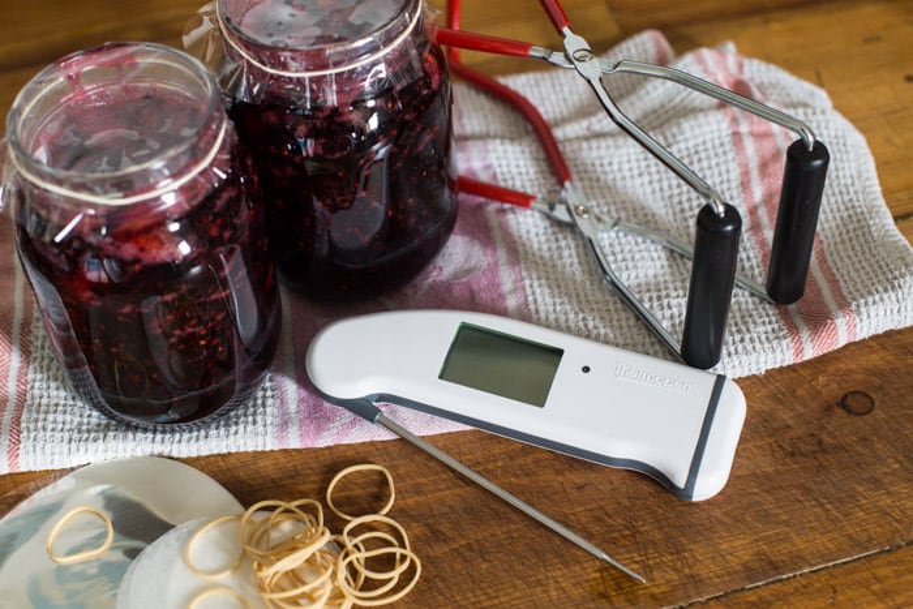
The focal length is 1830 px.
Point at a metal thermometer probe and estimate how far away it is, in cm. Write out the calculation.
Pixel: (481, 481)
Endpoints: (348, 401), (646, 580)
Span in the image = √((646 − 348)² + (580 − 401)²) = 348 px
Physical span ≈ 12.3 cm
Distance = focal length × physical span / span in the image = 1830 × 12.3 / 348 = 64.7 cm
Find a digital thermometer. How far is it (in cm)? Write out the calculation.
Pixel: (538, 389)
Endpoints: (314, 338), (737, 436)
Span in the image = √((737 − 314)² + (436 − 338)²) = 434 px
Physical span ≈ 15.3 cm
Distance = focal length × physical span / span in the image = 1830 × 15.3 / 434 = 64.5 cm
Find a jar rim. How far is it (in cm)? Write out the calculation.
Pixel: (148, 164)
Endpoints: (9, 149), (218, 89)
Span in the image = √((218 − 9)² + (149 − 89)²) = 217 px
Physical span ≈ 7.0 cm
Distance = focal length × physical span / span in the image = 1830 × 7.0 / 217 = 59.0 cm
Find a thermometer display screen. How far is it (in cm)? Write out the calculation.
Pixel: (501, 364)
Endpoints: (448, 352), (553, 377)
Span in the image = √((553 − 448)² + (377 − 352)²) = 108 px
Physical span ≈ 3.9 cm
Distance = focal length × physical span / span in the image = 1830 × 3.9 / 108 = 66.1 cm
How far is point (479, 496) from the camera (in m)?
0.637
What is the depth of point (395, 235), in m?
0.665
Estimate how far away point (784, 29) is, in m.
0.806
